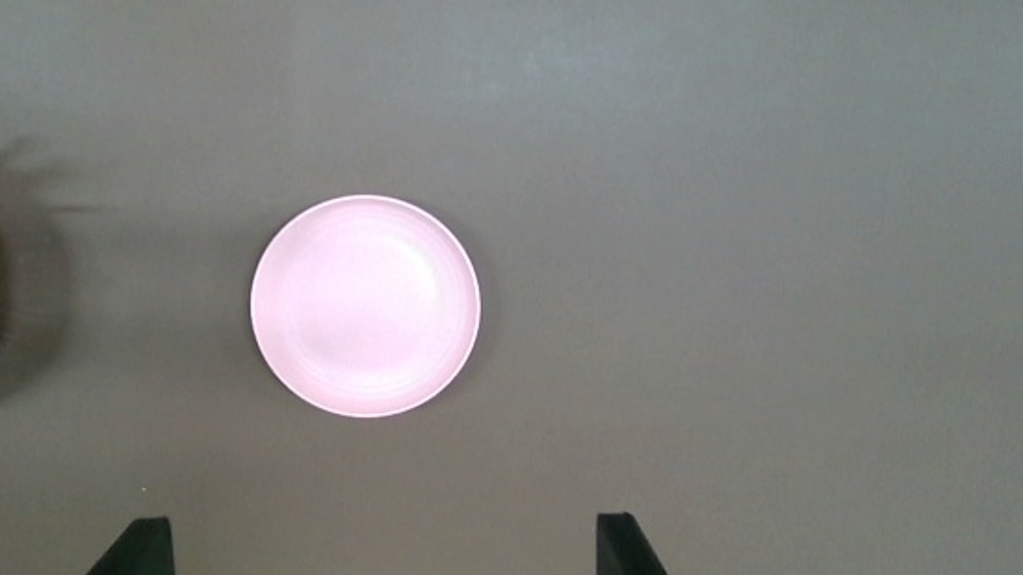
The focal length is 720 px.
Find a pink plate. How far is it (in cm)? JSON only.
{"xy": [368, 305], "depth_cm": 63.3}
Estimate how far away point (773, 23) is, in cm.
60.6
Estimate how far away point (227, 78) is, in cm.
60.3
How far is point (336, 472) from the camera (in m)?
0.67
